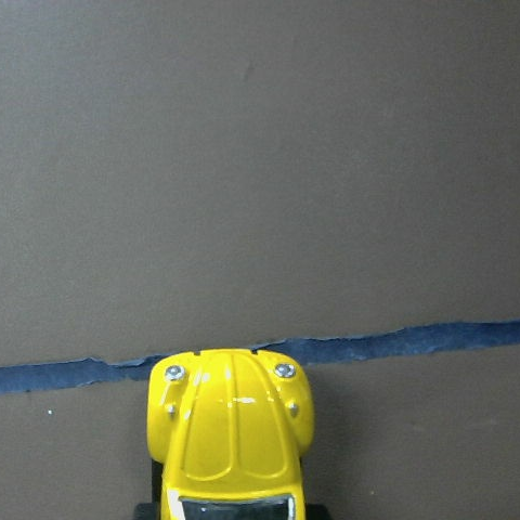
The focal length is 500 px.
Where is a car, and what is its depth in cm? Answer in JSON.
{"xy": [231, 439], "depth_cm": 13.1}
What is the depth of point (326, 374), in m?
0.172
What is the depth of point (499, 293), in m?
0.174
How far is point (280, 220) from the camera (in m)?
0.182
